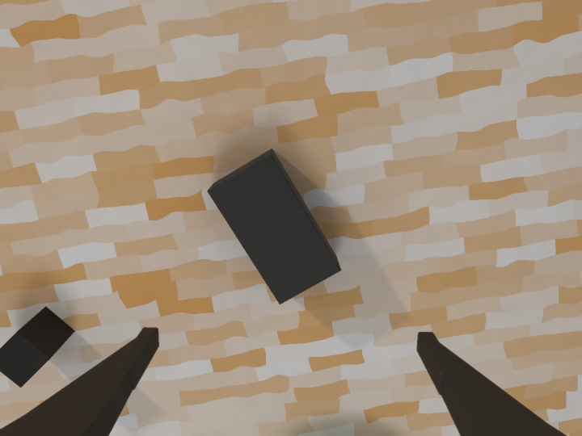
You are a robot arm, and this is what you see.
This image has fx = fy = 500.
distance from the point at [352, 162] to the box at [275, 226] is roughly 6 cm
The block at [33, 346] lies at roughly 29 cm from the camera.
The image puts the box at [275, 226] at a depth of 29 cm.
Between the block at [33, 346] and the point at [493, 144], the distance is 30 cm.
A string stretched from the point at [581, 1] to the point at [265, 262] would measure 24 cm.
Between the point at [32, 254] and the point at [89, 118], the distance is 10 cm.
